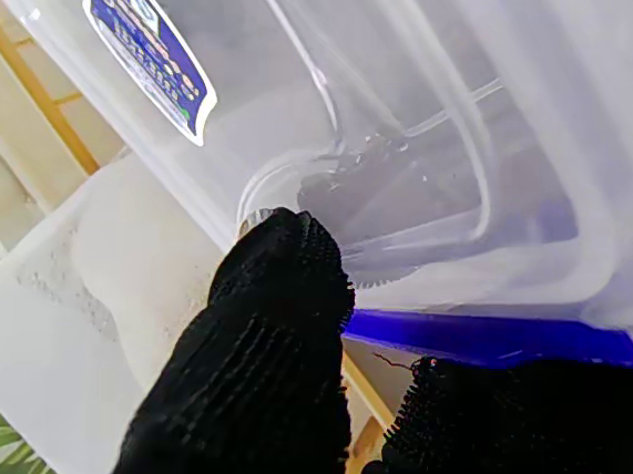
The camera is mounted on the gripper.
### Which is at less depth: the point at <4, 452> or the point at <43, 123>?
The point at <4, 452>.

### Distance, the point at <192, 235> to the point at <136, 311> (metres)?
~0.071 m.

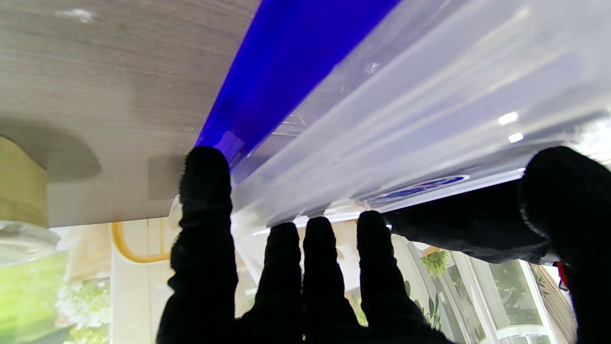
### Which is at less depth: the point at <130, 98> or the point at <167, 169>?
The point at <130, 98>.

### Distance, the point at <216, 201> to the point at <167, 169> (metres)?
~0.190 m.

